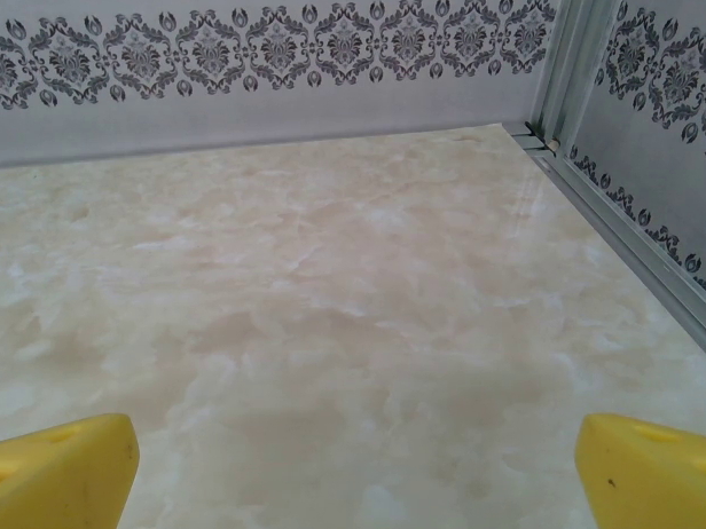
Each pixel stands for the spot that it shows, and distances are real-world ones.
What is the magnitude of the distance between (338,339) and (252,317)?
0.053 m

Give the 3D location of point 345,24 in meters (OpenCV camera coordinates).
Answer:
(-0.006, -0.210, 0.392)

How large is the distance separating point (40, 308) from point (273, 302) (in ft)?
0.456

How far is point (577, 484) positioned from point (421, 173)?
0.264 m

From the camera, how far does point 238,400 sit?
8.86 inches

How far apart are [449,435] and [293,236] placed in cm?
17.3

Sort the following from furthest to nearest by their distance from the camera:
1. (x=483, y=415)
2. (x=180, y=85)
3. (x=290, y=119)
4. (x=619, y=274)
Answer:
(x=290, y=119) > (x=180, y=85) > (x=619, y=274) > (x=483, y=415)

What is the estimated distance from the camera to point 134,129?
1.354 ft

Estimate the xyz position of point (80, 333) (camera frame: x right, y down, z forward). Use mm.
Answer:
(-155, 39, 255)

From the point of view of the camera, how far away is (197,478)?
196mm

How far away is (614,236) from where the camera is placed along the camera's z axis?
34.3 centimetres

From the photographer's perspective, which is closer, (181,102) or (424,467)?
(424,467)

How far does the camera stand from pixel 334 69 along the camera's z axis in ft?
1.354

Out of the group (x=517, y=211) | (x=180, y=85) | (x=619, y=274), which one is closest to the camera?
(x=619, y=274)

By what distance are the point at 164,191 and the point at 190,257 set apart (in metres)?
0.091

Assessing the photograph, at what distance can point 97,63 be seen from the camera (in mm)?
374

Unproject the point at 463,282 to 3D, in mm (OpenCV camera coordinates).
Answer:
(71, 11, 288)

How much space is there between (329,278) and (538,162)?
25.4cm

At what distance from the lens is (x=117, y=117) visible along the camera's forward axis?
1.322 feet

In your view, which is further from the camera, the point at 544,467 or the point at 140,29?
the point at 140,29

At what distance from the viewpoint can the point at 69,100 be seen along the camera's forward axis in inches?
15.21

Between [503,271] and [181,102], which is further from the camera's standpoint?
[181,102]

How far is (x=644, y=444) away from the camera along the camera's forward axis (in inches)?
2.92
